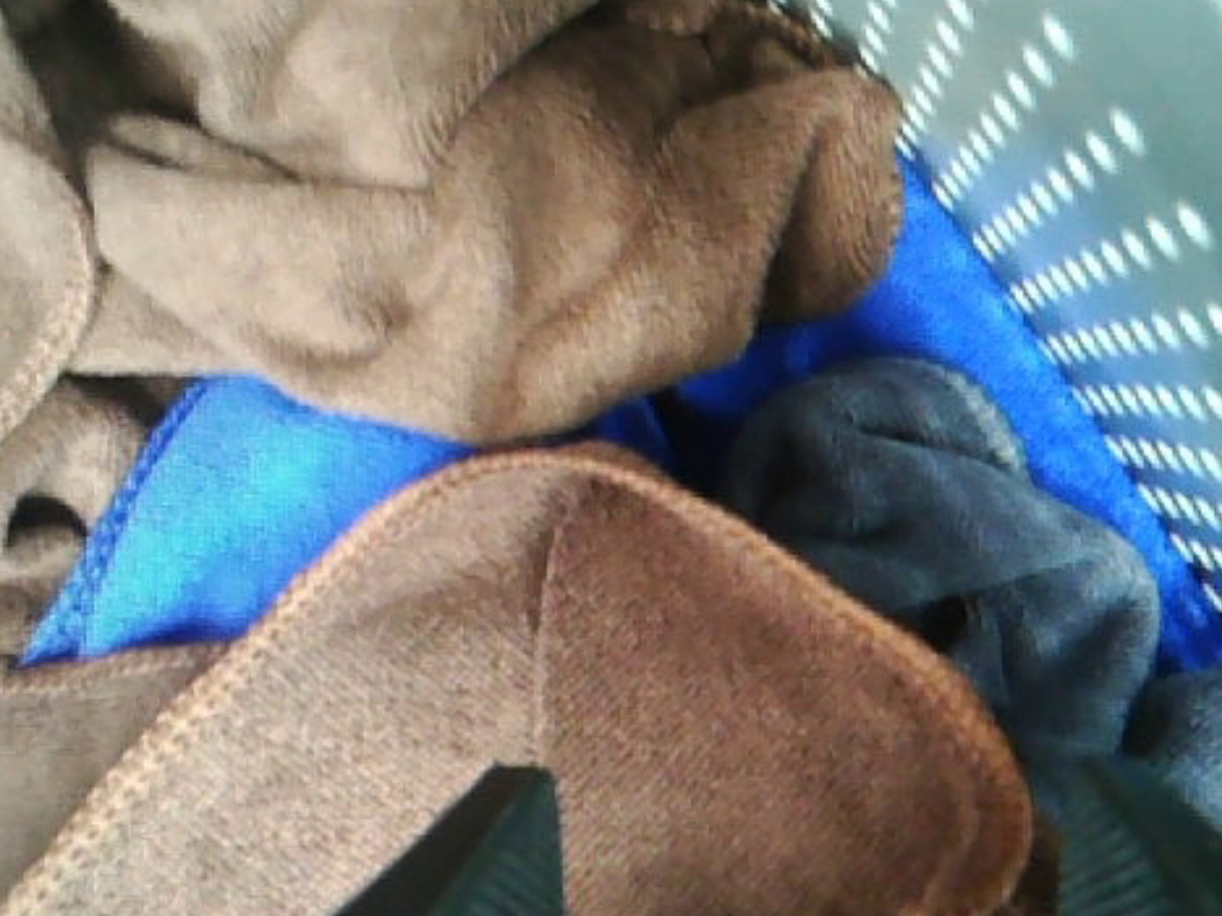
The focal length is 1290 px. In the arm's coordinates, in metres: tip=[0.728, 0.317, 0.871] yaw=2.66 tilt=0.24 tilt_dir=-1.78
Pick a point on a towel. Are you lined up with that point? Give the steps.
Towel: pixel (707, 692)
Where the gripper would land: (820, 729)
Gap right in the image: about -0.015 m
Gap up in the image: about 0.002 m
Image right, in the arm's axes = (cos(yaw), sin(yaw)) = (cos(2.66), sin(2.66)) = (-0.886, 0.463)
Image up, in the arm's axes = (-sin(yaw), cos(yaw)) = (-0.463, -0.886)
Move = gap right * image right + gap up * image up = -0.015 * (-0.886, 0.463) + 0.002 * (-0.463, -0.886) = (0.012, -0.009) m
Goal = tip + move = (0.728, 0.317) + (0.012, -0.009) = (0.740, 0.308) m
Length of the move = sqrt(0.012^2 + (-0.009)^2) = 0.015 m
Lined up (within 0.02 m)? 0.015 < 0.02, so yes
